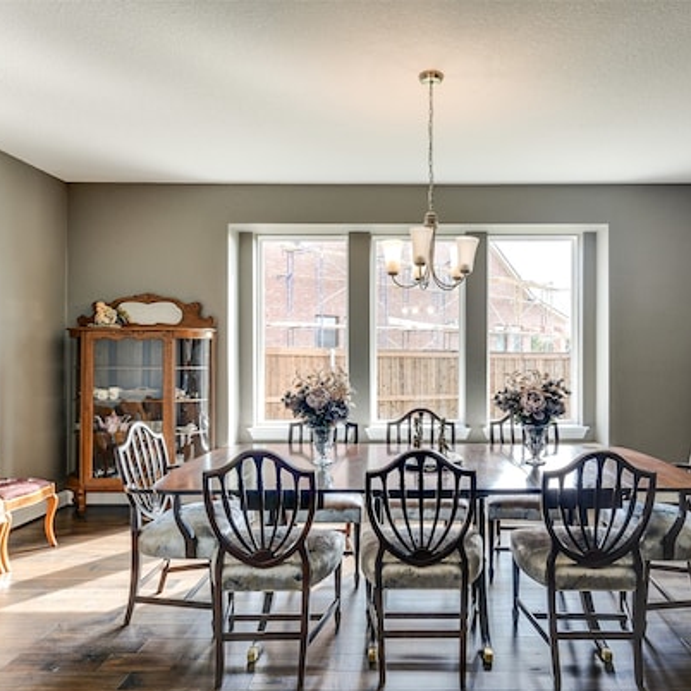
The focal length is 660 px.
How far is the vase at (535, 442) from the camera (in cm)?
347.5
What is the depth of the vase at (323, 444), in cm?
348.6
